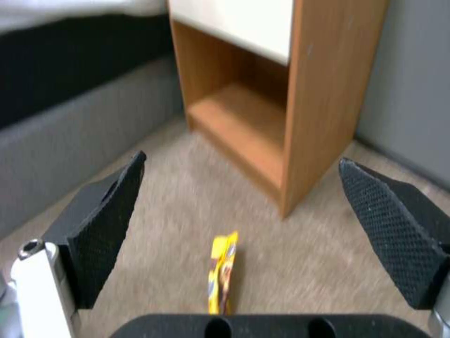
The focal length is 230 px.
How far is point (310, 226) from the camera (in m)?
0.461
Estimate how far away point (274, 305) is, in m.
0.375
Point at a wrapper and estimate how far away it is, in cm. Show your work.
Location: (223, 272)
Endpoints: (209, 271), (231, 273)
Span in pixels = sqrt((231 - 209)**2 + (273 - 271)**2) = 22 px
Physical span ~ 3.8 cm
Distance from the camera = focal length * physical span / span in pixels = 230 * 3.8 / 22 = 39.7 cm
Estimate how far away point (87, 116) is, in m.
0.568
